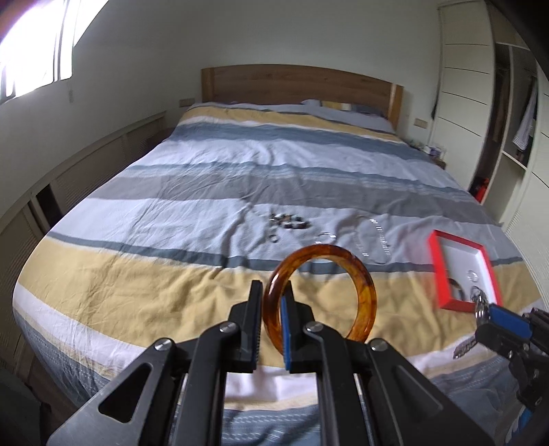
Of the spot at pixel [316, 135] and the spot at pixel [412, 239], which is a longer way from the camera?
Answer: The spot at pixel [316, 135].
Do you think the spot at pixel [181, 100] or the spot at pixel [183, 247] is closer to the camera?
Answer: The spot at pixel [183, 247].
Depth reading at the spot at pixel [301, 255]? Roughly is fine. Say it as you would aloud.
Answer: Twelve centimetres.
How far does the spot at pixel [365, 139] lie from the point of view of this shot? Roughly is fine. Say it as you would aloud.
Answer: One hundred fifteen centimetres.
